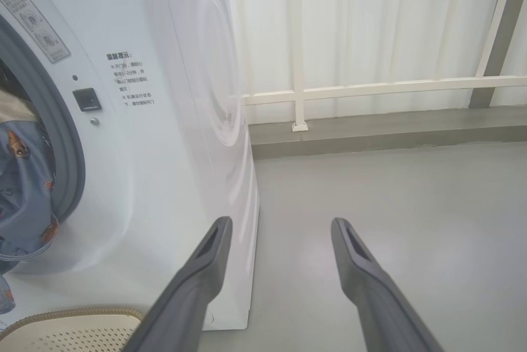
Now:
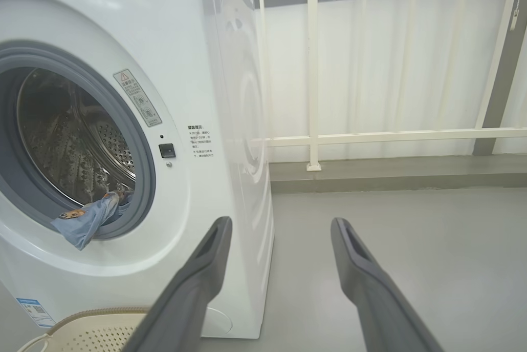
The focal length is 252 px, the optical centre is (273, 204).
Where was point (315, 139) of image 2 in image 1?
[300, 93]
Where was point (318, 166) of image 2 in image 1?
[305, 126]
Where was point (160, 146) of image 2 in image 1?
[76, 93]
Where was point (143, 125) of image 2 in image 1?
[43, 61]
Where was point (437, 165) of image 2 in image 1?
[433, 120]
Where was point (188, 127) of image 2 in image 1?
[108, 57]
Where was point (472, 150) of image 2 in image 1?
[468, 102]
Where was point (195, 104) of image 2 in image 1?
[112, 16]
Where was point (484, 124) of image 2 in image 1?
[485, 72]
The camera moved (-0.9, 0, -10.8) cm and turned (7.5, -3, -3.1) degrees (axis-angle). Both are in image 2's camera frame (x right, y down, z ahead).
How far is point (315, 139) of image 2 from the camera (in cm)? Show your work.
Same point in image 1: (300, 93)
Lens distortion: small
With the camera's turn undone = (300, 93) rotated by (-7.5, 3, 3.1) degrees = (317, 132)
Parallax in y = 132 - 139 = -7 px, too small to triangulate
Depth ~ 123.1 cm
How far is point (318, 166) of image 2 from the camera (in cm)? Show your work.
Same point in image 1: (305, 126)
Lens distortion: small
With the camera's turn undone = (305, 126) rotated by (-7.5, 3, 3.1) degrees = (321, 163)
Parallax in x = 321 - 318 = 3 px, too small to triangulate
Depth ~ 128.5 cm
